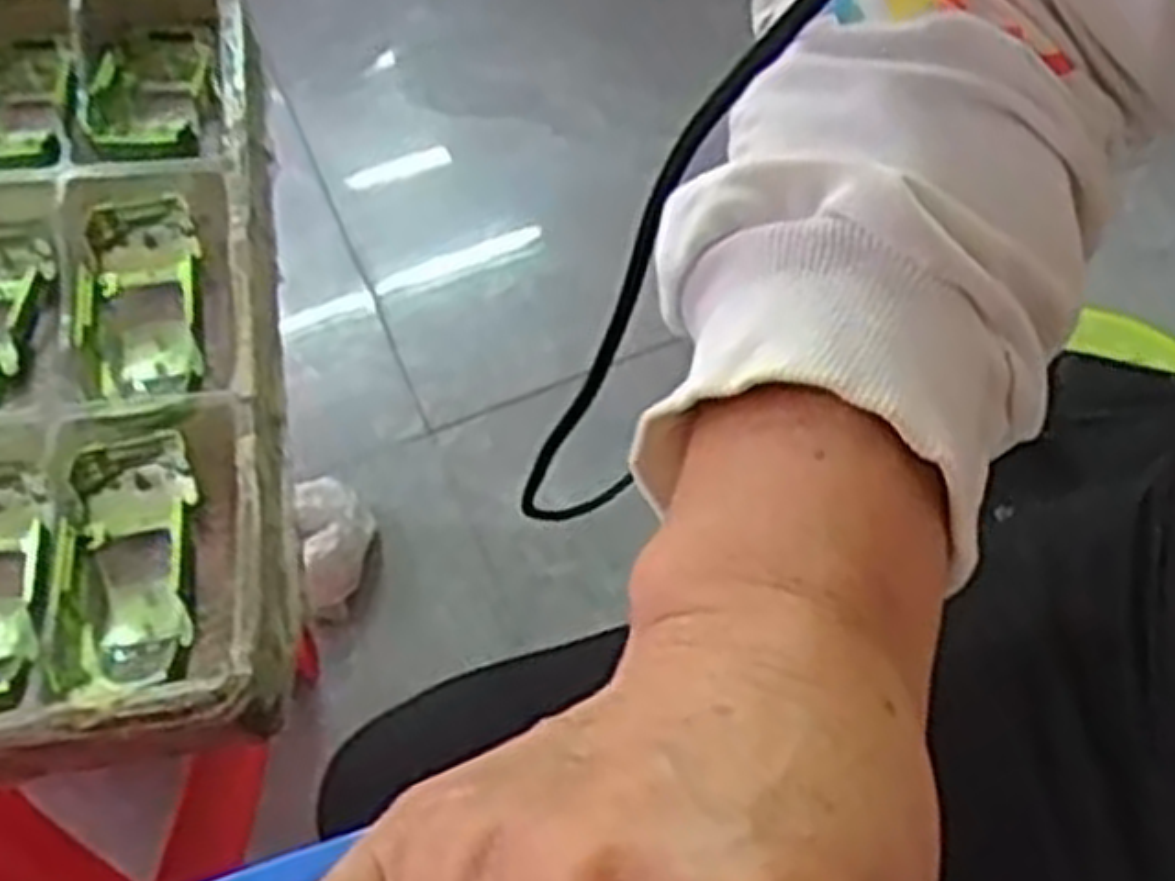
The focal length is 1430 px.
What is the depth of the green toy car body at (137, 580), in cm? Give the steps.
Opposite edges: (132, 439), (124, 691)
True span ≈ 11.0 cm
Span in the image = √((132 - 124)² + (691 - 439)²) = 252 px
Depth = focal length × true span / span in the image = 1430 × 11.0 / 252 = 62.4 cm
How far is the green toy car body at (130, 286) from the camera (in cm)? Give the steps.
Opposite edges: (127, 202), (134, 398)
True span ≈ 9.7 cm
Span in the image = √((134 - 127)² + (398 - 202)²) = 196 px
Depth = focal length × true span / span in the image = 1430 × 9.7 / 196 = 70.8 cm
